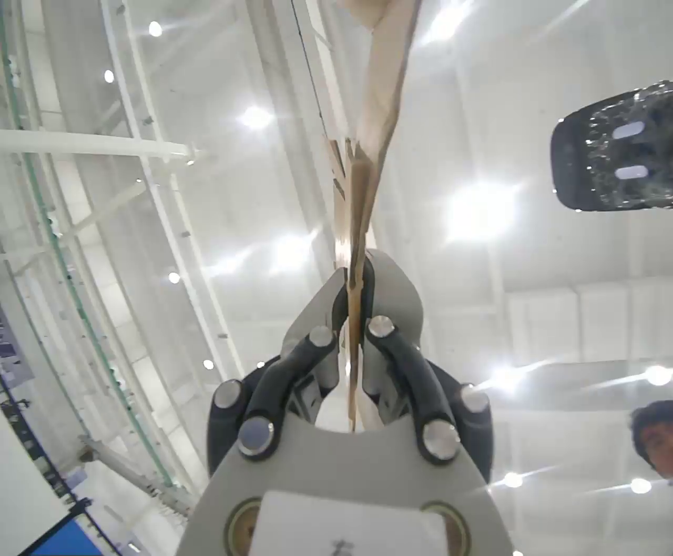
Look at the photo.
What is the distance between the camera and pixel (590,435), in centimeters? 330.5 centimeters
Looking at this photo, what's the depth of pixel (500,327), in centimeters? 425.9 centimeters
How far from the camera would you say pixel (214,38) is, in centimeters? 350.6 centimeters
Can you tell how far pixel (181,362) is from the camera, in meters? 4.726 meters
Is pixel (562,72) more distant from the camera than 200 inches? No
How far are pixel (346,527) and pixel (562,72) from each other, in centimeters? 419.0 centimeters
